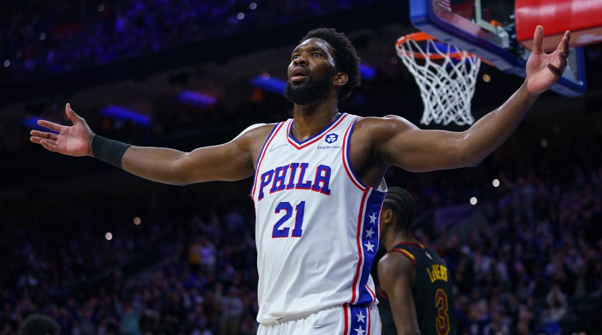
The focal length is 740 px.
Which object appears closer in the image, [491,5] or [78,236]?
[491,5]

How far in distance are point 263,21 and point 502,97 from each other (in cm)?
618

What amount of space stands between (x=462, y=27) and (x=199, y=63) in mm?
14809

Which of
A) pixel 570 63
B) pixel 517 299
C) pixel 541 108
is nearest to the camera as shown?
pixel 570 63

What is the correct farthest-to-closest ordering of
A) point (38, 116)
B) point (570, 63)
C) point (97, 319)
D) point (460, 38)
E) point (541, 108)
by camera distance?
1. point (38, 116)
2. point (541, 108)
3. point (97, 319)
4. point (570, 63)
5. point (460, 38)

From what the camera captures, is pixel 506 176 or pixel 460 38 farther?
pixel 506 176

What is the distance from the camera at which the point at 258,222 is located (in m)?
3.13

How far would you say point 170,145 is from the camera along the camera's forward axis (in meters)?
20.4

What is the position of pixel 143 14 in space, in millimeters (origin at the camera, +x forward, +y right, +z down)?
(20688, -4411, -4271)

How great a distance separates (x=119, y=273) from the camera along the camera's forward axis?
54.5 ft

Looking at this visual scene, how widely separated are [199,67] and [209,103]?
3.75 meters

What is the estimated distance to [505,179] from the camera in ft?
48.2

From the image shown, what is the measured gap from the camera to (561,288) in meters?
10.7

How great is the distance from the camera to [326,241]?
2.93m

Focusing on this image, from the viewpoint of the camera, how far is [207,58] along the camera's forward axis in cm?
1923

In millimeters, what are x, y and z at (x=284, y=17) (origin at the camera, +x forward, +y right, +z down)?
(17953, -396, -3645)

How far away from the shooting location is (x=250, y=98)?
2383 centimetres

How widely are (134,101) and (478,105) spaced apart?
12.8m

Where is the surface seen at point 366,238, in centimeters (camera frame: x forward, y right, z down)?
(304, 27, 29)

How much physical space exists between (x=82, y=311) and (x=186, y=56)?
23.9 feet

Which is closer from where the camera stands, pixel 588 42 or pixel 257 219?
pixel 257 219

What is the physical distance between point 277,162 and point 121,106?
22845 millimetres

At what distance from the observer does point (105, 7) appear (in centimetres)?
2195
